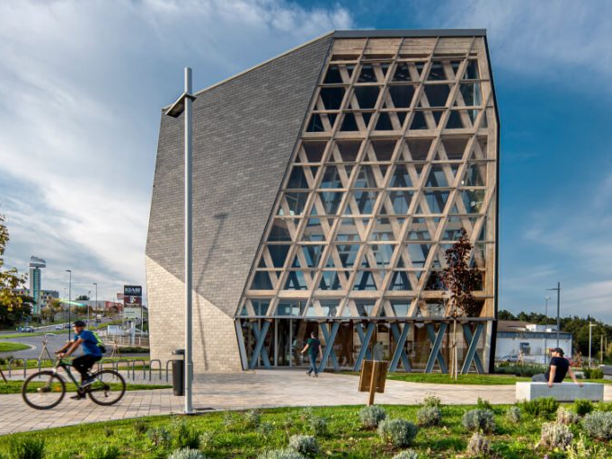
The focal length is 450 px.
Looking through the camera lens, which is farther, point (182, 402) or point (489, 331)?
point (489, 331)

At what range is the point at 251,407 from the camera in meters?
11.5

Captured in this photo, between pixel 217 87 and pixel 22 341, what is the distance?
46.7 meters

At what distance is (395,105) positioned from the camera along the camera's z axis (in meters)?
25.1

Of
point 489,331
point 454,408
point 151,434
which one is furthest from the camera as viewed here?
point 489,331

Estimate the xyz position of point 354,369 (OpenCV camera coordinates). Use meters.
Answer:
(2.55, 7.39, 23.76)

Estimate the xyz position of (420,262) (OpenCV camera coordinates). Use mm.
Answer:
(6043, 1764, 24042)

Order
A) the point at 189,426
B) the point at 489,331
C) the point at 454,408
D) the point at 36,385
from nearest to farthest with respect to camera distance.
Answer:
the point at 189,426 < the point at 454,408 < the point at 36,385 < the point at 489,331

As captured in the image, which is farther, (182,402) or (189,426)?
(182,402)

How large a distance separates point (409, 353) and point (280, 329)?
276 inches

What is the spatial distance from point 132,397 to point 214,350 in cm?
1099

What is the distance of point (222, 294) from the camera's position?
2376cm

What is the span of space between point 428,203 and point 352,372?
31.9ft

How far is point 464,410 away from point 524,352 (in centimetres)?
3882

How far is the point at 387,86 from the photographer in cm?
2478

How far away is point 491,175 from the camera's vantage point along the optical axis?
24255mm

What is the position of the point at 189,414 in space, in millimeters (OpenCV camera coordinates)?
(-2655, 4203, 10100)

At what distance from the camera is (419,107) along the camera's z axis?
24655 millimetres

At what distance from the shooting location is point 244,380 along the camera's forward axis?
18469mm

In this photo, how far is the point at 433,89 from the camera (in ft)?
82.5

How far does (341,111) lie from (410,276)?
9.62 metres

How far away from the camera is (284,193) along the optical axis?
24255 mm

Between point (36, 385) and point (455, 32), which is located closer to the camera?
point (36, 385)
